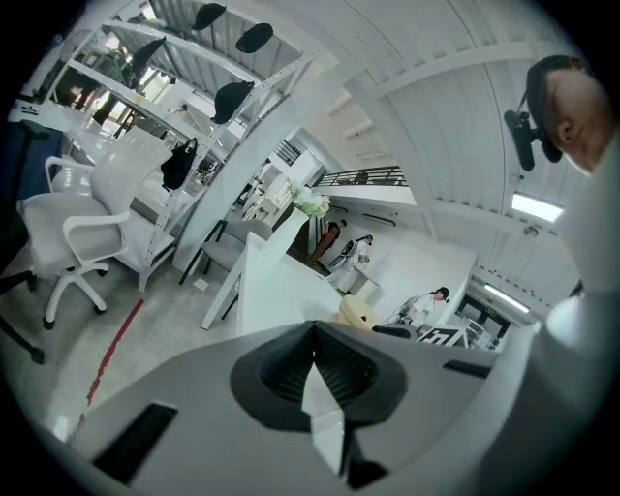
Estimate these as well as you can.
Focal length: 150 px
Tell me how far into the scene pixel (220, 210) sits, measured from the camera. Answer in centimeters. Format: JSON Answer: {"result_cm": 104.1}
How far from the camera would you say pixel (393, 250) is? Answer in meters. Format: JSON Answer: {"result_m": 3.396}
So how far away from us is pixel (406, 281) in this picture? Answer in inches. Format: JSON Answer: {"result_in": 112.1}
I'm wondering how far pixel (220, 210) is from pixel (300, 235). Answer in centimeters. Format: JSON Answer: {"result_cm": 333.6}
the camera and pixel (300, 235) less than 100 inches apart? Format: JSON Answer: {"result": false}
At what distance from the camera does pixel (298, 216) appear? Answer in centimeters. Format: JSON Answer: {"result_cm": 58.6}
